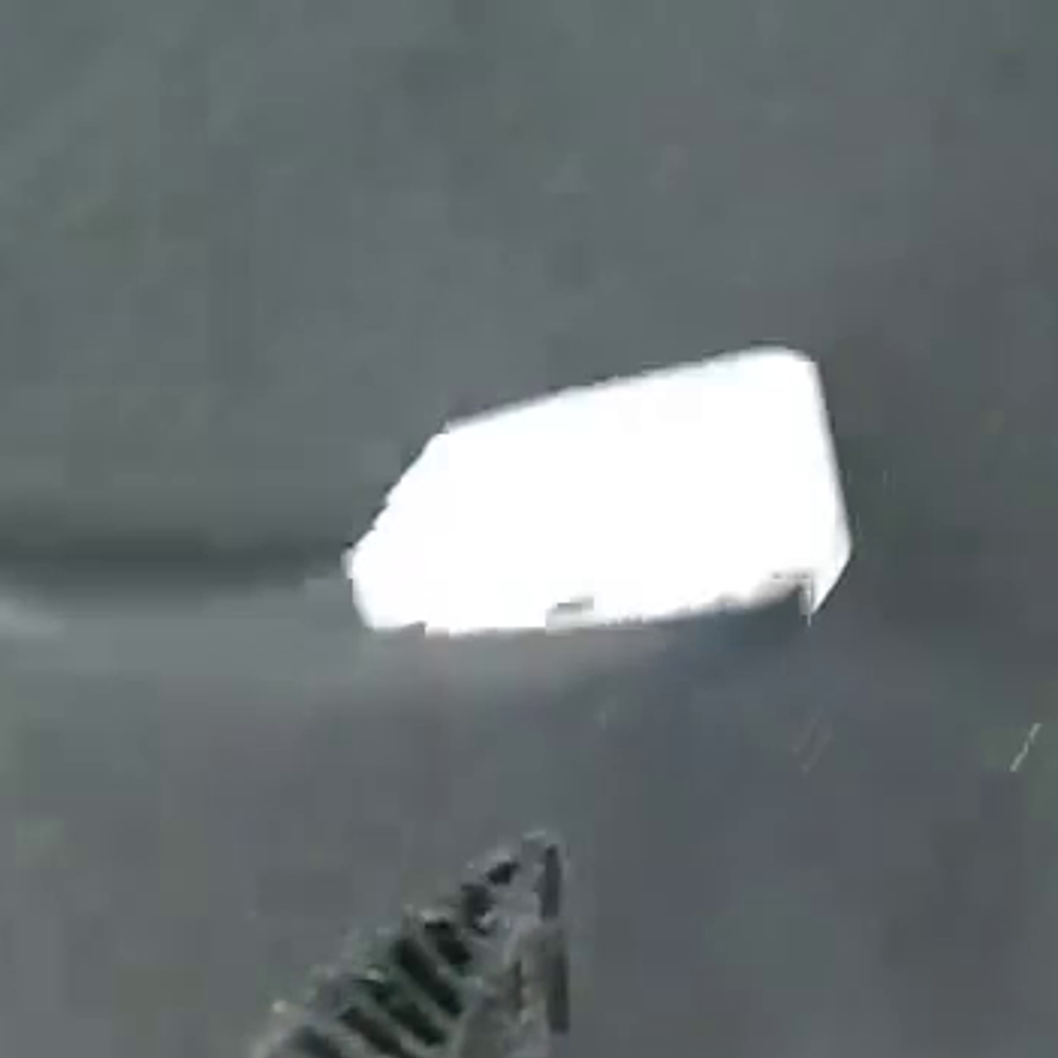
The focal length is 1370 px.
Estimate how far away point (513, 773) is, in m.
0.19
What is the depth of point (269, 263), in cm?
17.0
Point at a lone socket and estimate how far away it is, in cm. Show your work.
Pixel: (601, 498)
Edges: (383, 505), (840, 477)
Apparent span = √((840 − 383)² + (505 − 477)²) = 458 px
Actual span ≈ 6.1 cm
Depth = focal length × actual span / apparent span = 1370 × 6.1 / 458 = 18.2 cm
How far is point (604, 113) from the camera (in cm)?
17.2
